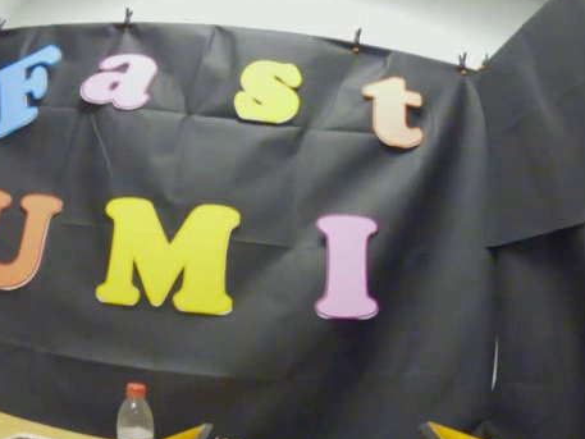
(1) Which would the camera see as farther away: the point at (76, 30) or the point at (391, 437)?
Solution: the point at (76, 30)
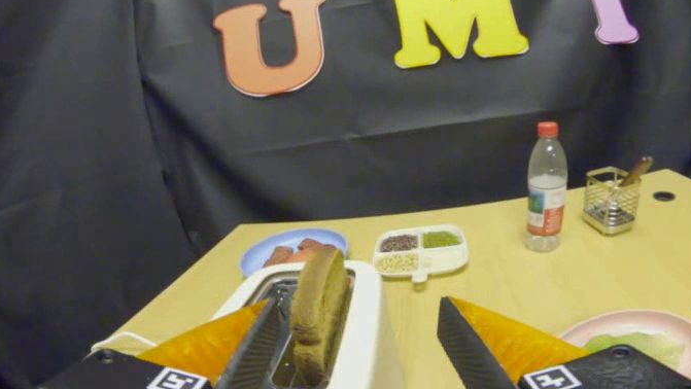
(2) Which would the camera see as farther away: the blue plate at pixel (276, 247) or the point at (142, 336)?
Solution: the blue plate at pixel (276, 247)
